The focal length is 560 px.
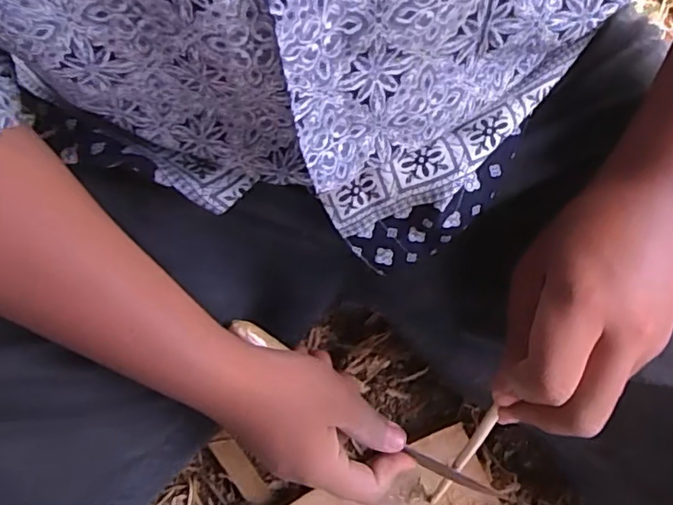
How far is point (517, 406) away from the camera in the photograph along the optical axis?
0.905 ft

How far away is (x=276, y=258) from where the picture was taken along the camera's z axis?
1.108ft

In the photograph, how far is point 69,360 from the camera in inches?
11.89

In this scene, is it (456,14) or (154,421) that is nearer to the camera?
(456,14)

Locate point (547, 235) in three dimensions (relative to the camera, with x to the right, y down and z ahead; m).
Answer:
(0.113, -0.009, 0.297)

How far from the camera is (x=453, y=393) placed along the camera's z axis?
452mm

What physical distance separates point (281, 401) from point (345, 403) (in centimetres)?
4.2

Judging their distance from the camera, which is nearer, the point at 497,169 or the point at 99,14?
the point at 99,14

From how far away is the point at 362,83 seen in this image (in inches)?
9.61

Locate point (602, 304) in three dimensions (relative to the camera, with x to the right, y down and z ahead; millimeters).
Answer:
(118, 23, 245)

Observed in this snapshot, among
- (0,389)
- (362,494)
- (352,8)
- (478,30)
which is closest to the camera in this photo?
(352,8)

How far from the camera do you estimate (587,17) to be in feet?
0.813

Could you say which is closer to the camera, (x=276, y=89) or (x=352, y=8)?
(x=352, y=8)

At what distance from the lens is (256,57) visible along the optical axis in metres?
0.226

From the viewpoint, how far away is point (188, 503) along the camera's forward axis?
1.428ft

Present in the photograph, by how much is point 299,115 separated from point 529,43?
0.107m

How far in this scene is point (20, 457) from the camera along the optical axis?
0.293 meters

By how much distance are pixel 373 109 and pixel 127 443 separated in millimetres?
240

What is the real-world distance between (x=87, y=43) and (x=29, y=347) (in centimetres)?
15.7

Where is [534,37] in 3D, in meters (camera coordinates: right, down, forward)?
(0.086, -0.093, 0.248)

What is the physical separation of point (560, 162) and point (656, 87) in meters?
0.059

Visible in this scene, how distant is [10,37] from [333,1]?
0.400ft

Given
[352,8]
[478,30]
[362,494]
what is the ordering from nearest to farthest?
[352,8]
[478,30]
[362,494]
